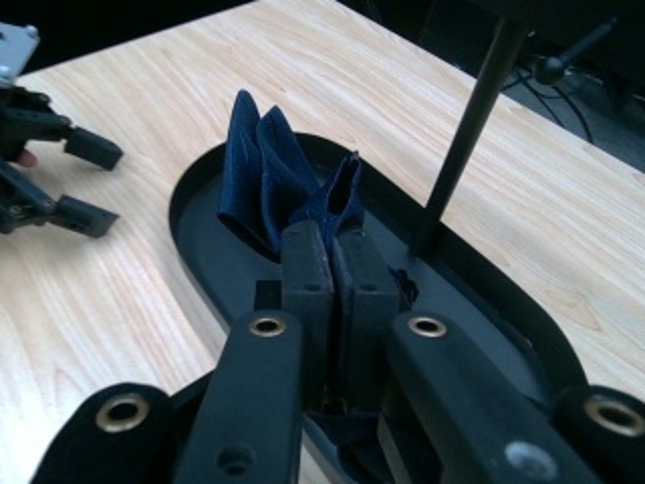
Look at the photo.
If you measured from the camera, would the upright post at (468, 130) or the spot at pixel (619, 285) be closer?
upright post at (468, 130)

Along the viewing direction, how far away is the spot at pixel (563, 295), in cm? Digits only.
31.1

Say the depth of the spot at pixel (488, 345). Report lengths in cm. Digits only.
27.8

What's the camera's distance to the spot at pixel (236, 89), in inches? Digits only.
16.8

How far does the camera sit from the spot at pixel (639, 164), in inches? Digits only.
55.9

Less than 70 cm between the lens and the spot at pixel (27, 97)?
yes

